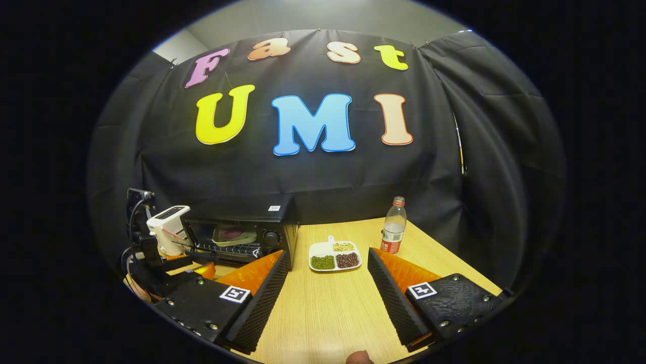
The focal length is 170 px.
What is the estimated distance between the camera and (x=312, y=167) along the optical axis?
2.053 ft

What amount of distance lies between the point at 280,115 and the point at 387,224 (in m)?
0.585

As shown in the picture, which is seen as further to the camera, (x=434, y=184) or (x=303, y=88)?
(x=434, y=184)

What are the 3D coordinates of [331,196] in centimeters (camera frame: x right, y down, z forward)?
(2.9, 5.0, 65.7)

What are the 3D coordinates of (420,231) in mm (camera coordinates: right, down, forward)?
(387, 210, 540)

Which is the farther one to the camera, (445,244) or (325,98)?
(445,244)

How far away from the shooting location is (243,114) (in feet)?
1.814

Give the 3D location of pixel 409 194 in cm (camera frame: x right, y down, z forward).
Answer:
(40.2, 4.7, 68.9)

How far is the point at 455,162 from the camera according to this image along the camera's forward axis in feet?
2.166

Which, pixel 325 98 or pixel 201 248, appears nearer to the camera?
pixel 201 248

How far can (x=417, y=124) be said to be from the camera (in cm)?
63.8

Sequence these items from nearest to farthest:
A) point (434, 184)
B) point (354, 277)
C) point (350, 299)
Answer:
point (350, 299) < point (354, 277) < point (434, 184)

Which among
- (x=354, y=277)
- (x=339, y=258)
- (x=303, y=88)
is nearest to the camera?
(x=354, y=277)

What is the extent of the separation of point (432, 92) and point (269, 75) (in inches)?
33.61

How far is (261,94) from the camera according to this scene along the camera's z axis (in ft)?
1.789

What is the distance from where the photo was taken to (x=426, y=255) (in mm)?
394

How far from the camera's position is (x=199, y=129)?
537 mm

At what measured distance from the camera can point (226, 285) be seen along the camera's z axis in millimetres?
66

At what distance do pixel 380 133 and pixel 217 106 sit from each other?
749mm

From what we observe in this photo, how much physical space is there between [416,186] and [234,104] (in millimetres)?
938

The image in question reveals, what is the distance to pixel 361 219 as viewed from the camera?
69.2cm

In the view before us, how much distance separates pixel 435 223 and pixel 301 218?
72.6 centimetres

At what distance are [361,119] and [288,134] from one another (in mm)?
310
